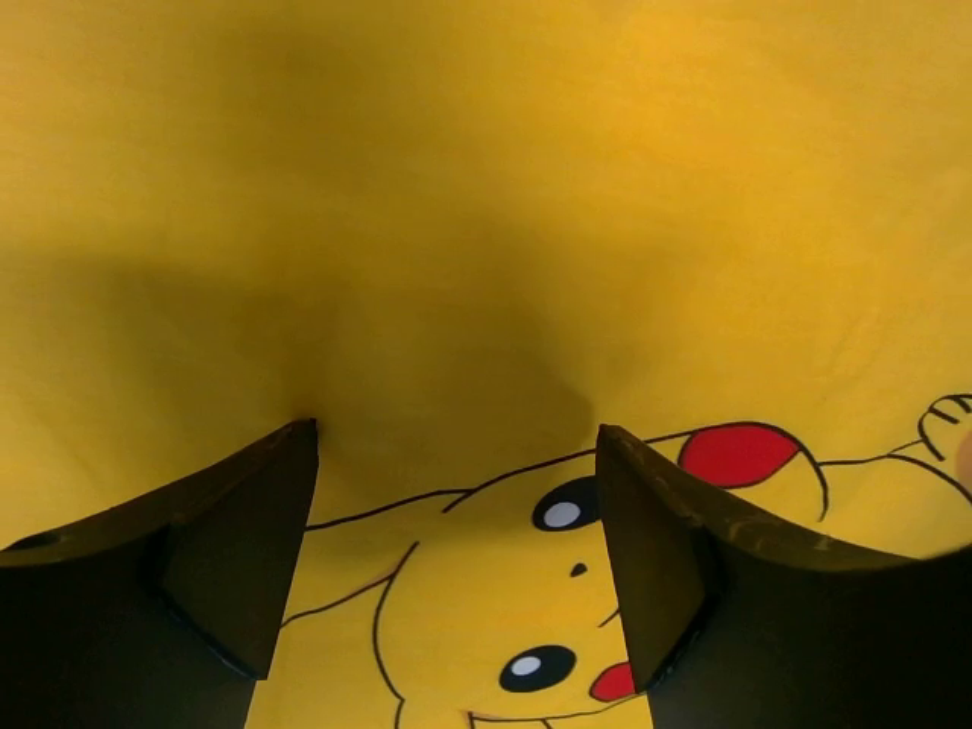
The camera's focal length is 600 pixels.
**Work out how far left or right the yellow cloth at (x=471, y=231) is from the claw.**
Right: 5 mm.

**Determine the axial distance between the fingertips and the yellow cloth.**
Approximately 19 mm.

